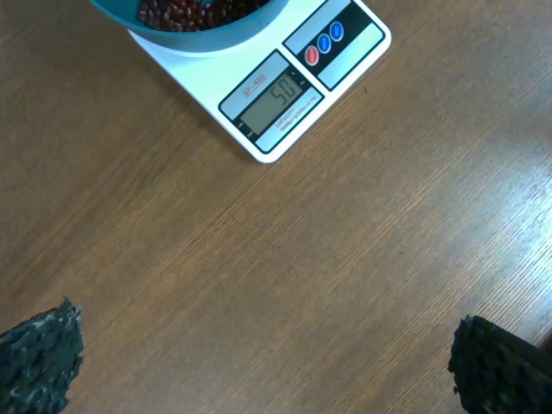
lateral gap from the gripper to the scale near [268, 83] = left 0.004 m
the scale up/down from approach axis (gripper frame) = up 0.008 m
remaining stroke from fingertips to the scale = 0.257 m
